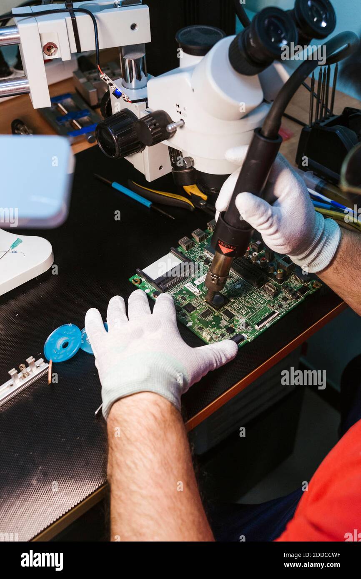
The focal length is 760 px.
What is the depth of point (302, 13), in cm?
75.9
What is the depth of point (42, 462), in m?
0.845
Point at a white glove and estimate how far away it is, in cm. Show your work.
Position in the image: (148, 351)
Opposite edges: (87, 335), (224, 363)
Apparent size = sqrt((224 - 87)**2 + (363 - 335)**2) = 140 px
True size ~ 16.1 cm
Distance from the camera = focal length * true size / apparent size = 760 * 16.1 / 140 = 87.4 cm
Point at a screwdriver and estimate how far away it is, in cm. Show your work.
Position in the image: (133, 195)
Opposite edges: (94, 173), (174, 218)
Apparent size = sqrt((174 - 94)**2 + (218 - 173)**2) = 92 px
True size ~ 13.5 cm
Distance from the camera = focal length * true size / apparent size = 760 * 13.5 / 92 = 111.5 cm
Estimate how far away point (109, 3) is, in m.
0.936
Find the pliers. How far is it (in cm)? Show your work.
Position in the image: (175, 197)
Opposite edges: (129, 187), (213, 208)
Apparent size = sqrt((213 - 129)**2 + (208 - 187)**2) = 87 px
True size ~ 12.5 cm
Distance from the camera = focal length * true size / apparent size = 760 * 12.5 / 87 = 109.2 cm
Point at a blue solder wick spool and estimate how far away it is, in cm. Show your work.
Position in the image: (63, 343)
Opposite edges: (47, 359), (77, 327)
Apparent size = sqrt((77 - 47)**2 + (359 - 327)**2) = 44 px
True size ~ 5.4 cm
Distance from the camera = focal length * true size / apparent size = 760 * 5.4 / 44 = 93.3 cm
